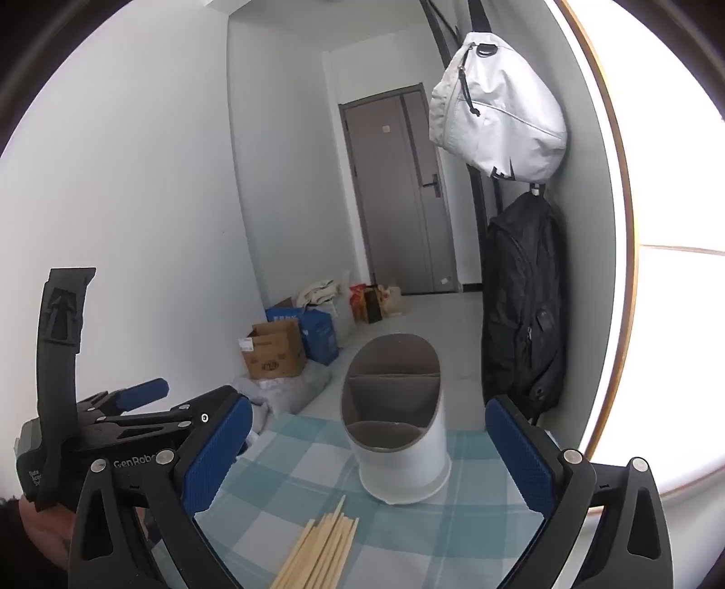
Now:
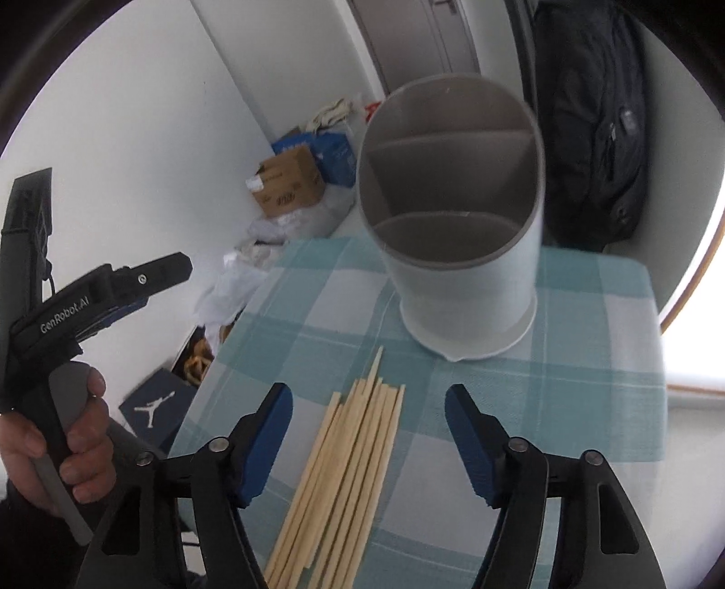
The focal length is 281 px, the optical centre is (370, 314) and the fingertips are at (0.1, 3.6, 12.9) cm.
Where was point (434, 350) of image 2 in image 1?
[378, 498]
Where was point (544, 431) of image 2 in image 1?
[452, 544]
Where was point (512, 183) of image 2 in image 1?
[427, 403]
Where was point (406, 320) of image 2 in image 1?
[362, 479]
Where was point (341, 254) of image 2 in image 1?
[320, 432]
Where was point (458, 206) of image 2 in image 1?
[394, 418]
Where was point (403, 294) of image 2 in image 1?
[361, 464]
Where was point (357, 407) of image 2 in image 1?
[325, 528]
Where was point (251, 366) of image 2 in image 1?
[245, 495]
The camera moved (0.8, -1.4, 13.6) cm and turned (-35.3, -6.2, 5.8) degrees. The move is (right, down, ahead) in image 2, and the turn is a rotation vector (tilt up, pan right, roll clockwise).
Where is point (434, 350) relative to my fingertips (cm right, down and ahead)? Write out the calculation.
Match in image 1: (378, 498)
Lens distortion: too large to triangulate
Depth ≈ 20.1 cm
Right of the camera = (x − centre x) × depth ÷ focal length = (434 − 370) × 20.1 ÷ 281 = 4.6 cm
Down from the camera = (y − centre y) × depth ÷ focal length = (350 − 314) × 20.1 ÷ 281 = 2.6 cm
From the fingertips = (right, down, depth) − fingertips = (4.6, 2.6, 20.1) − (0.1, 3.6, 12.9) = (4.5, -1.0, 7.2) cm
Is that point where the fingertips would close? no
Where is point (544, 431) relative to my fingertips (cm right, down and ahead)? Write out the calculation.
Match in image 1: (452, 544)
Lens distortion: too large to triangulate
Depth ≈ 15.0 cm
Right of the camera ≈ 11.7 cm
Down from the camera ≈ 7.8 cm
From the fingertips = (right, down, depth) − fingertips = (11.7, 7.8, 15.0) − (0.1, 3.6, 12.9) = (11.6, 4.2, 2.1) cm
Is that point where the fingertips would close? no
